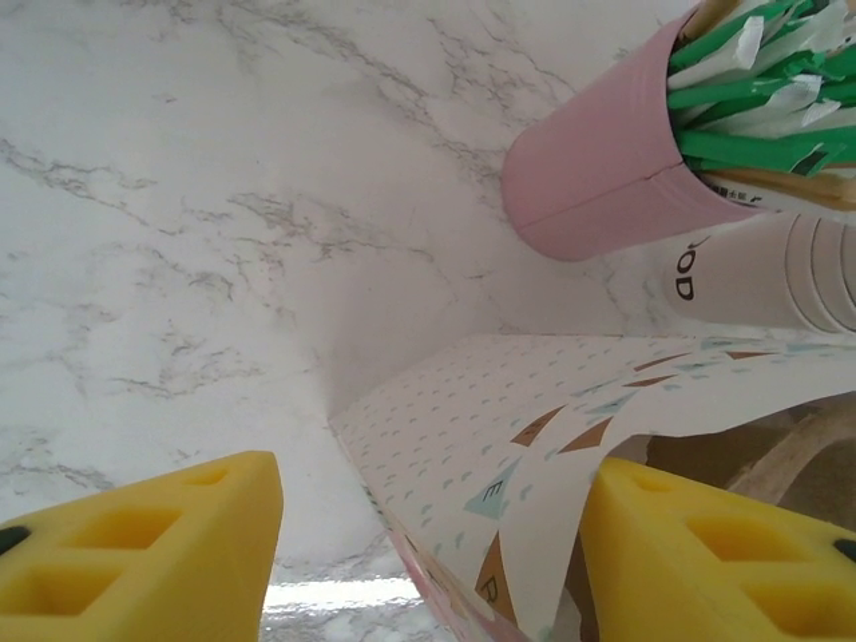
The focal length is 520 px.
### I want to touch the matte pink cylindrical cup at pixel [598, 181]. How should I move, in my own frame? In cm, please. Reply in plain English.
You'd move 8.6 cm to the right, 0.2 cm up and 20.9 cm forward.

